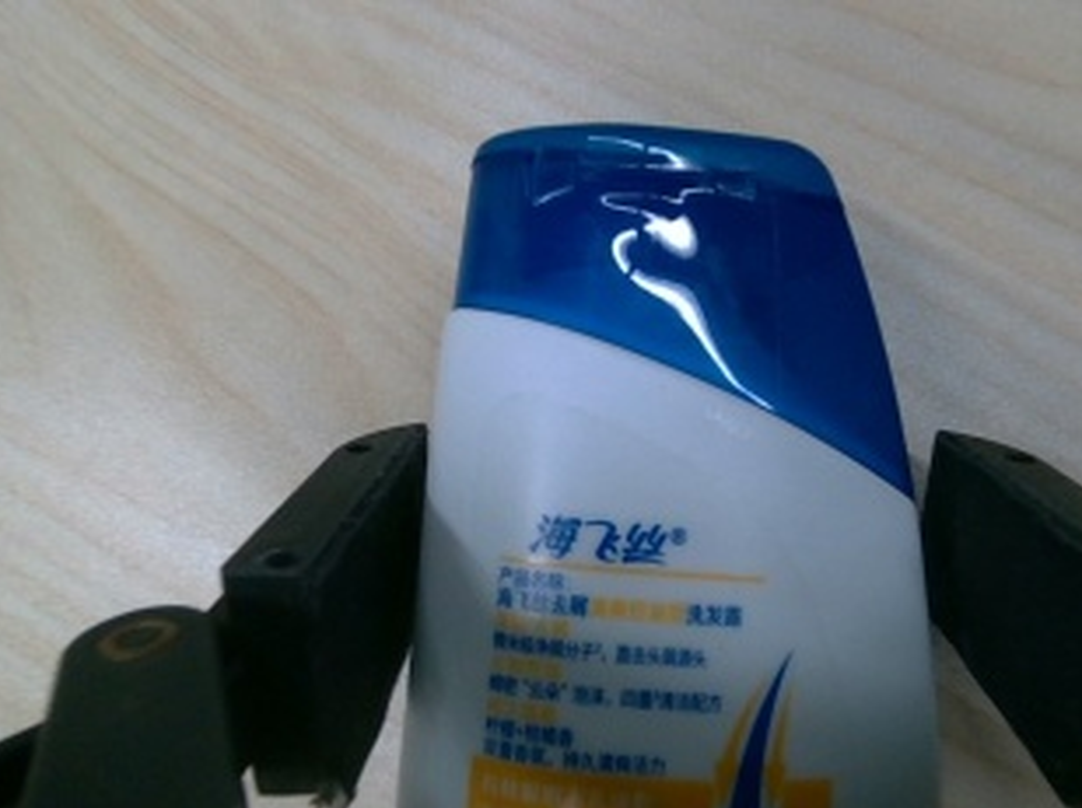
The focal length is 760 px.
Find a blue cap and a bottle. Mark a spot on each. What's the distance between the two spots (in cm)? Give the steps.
Blue cap: pixel (656, 236), depth ≈ 6.8 cm
Bottle: pixel (670, 655), depth ≈ 7.5 cm
Offset across the image ≈ 4.0 cm
Depth offset = 7.5 - 6.8 = 0.7 cm
Total distance = sqrt(offset across the image^2 + depth offset^2) = sqrt(4.0^2 + 0.7^2) = 4.1 cm
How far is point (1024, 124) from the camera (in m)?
0.110
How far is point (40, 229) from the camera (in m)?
0.115
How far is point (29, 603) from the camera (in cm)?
11.0
